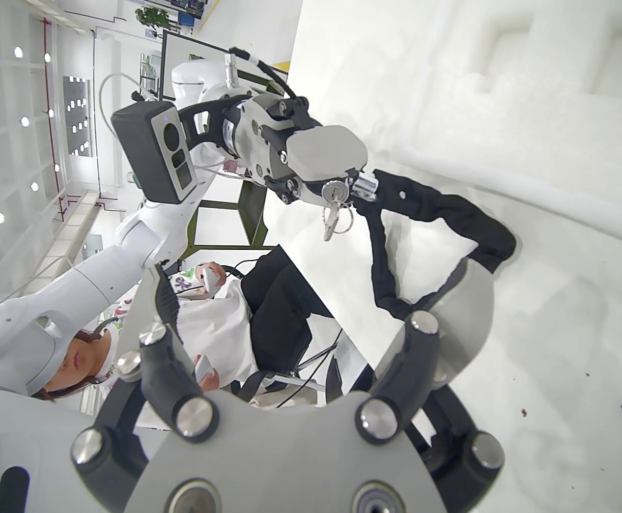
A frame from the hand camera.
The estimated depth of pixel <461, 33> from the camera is 19.8 centimeters.
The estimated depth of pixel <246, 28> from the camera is 249.2 centimeters.
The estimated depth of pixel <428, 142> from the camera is 23.1 centimeters.
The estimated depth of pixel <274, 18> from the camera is 194.5 centimeters.
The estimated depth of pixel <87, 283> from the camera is 36.6 centimeters.
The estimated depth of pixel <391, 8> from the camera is 28.9 centimeters.
